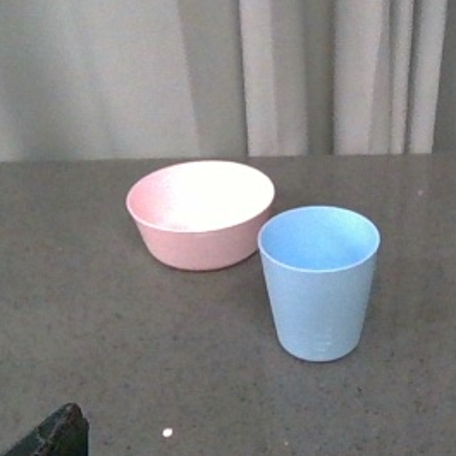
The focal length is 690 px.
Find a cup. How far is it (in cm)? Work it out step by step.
Position in the image: (317, 250)
Endpoints: (319, 207), (319, 360)
Size in pixels = 360 - 207 = 153 px
Real size ~ 10.3 cm
Depth = focal length * real size / size in pixels = 690 * 10.3 / 153 = 46.5 cm
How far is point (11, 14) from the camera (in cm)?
65.7
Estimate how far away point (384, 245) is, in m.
0.58
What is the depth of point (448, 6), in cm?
64.9
